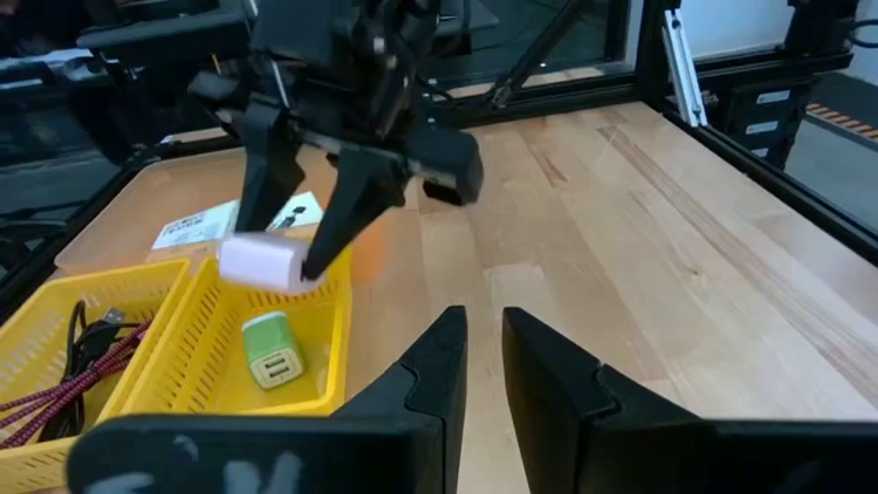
> Whats the length of the small green charger
(in centimetres)
4.6 centimeters
